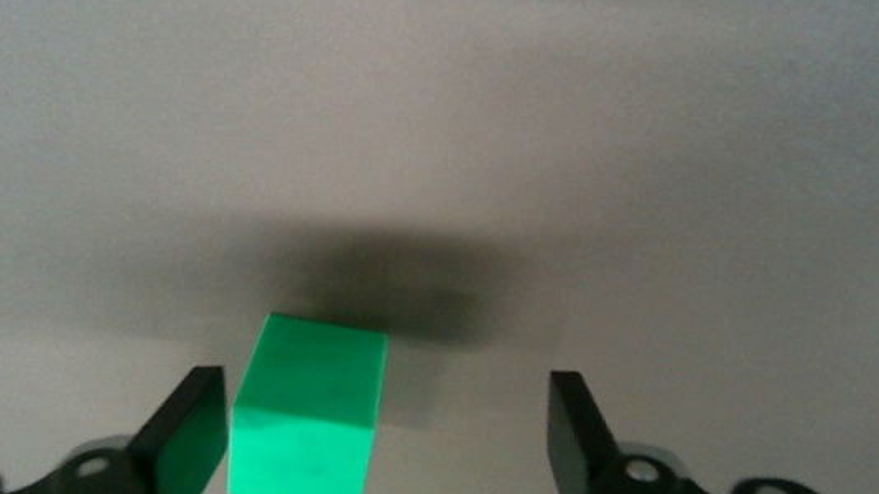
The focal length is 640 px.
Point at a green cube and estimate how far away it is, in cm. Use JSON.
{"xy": [310, 396], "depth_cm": 15.4}
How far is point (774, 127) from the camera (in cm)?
14.4
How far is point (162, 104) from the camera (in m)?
0.15
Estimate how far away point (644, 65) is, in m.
0.14
